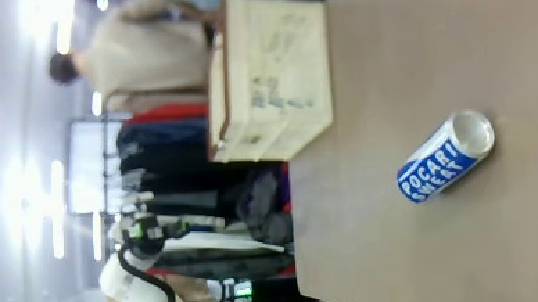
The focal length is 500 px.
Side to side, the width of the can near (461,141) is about 5.1 cm.
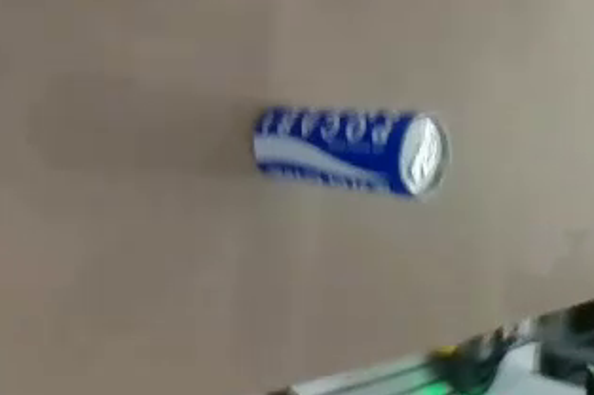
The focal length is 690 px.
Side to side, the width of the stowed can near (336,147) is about 4.6 cm.
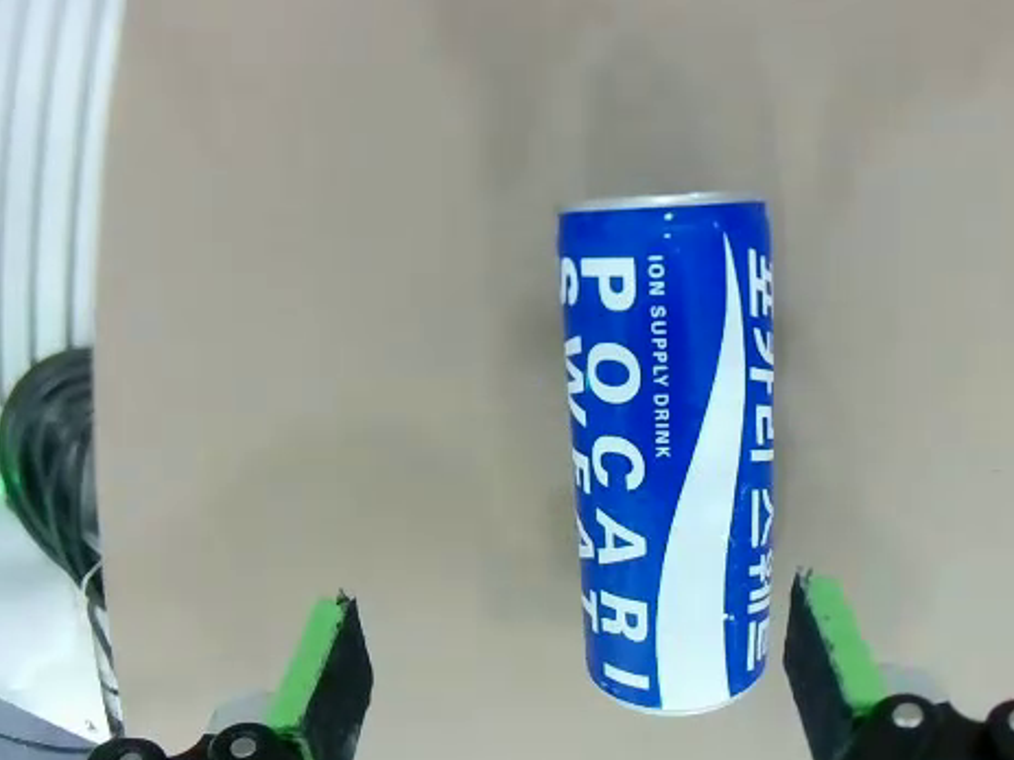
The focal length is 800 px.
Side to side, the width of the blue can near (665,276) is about 4.8 cm.
